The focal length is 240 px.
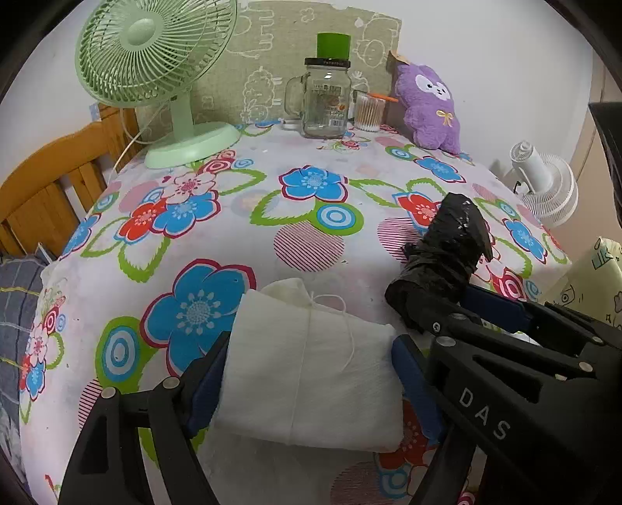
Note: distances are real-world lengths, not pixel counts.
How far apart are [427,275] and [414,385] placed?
0.261 ft

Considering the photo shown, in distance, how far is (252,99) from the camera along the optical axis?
38.0 centimetres

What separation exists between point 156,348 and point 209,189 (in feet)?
0.593

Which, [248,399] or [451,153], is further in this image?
[451,153]

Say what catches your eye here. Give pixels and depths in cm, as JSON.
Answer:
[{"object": "jar", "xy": [326, 101], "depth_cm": 29.8}]

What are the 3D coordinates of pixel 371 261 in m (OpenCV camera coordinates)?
(0.043, -0.008, 0.176)

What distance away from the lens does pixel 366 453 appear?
0.093 meters

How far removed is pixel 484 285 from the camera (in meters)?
0.166

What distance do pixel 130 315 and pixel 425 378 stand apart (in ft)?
0.591

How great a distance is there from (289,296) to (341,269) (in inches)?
2.48

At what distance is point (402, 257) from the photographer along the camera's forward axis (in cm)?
18.1

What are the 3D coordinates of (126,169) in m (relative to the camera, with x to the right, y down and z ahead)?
(-0.321, -0.175, 0.290)

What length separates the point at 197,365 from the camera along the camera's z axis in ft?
0.255

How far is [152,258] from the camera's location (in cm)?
16.7

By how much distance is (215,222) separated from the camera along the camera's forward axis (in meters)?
0.198

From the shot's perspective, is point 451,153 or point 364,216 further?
point 451,153

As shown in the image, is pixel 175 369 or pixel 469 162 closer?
pixel 175 369

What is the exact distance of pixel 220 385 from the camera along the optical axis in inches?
3.14
